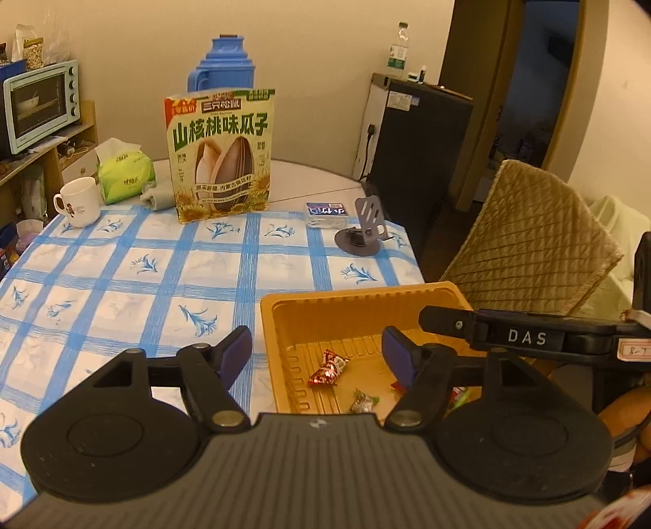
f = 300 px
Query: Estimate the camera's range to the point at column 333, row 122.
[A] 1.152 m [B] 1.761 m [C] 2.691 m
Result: A
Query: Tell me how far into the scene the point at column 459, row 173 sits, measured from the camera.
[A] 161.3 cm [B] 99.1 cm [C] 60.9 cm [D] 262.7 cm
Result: D
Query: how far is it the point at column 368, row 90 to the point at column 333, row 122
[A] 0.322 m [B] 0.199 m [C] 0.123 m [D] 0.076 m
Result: B
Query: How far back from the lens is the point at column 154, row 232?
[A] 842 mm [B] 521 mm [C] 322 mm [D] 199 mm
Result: B
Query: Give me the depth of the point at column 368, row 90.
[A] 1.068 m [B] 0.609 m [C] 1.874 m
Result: A
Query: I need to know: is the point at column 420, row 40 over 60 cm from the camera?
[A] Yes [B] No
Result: A
